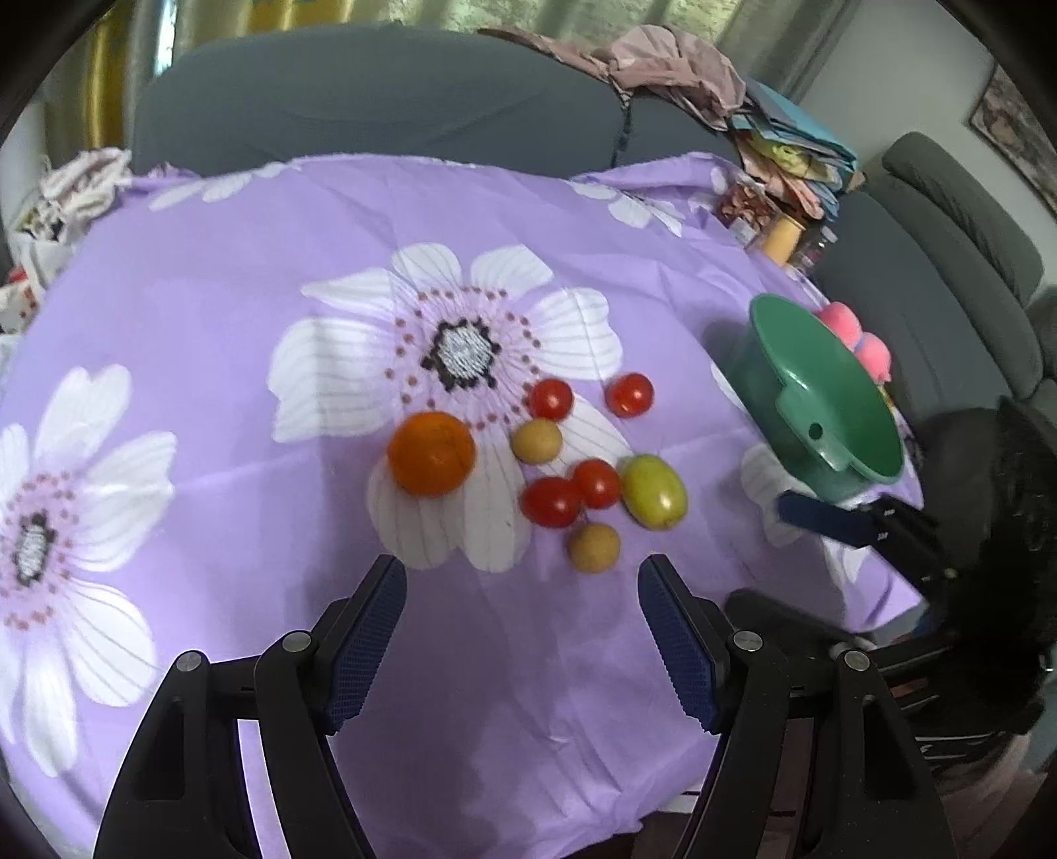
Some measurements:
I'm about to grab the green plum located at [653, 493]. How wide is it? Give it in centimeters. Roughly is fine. 4 centimeters
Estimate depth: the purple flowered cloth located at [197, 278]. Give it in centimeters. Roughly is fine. 21 centimeters
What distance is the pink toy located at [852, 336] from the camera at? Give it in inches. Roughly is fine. 20 inches
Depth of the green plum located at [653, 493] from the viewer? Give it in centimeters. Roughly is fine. 21 centimeters
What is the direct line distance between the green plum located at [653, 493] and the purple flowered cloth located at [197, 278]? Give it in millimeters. 350 millimeters
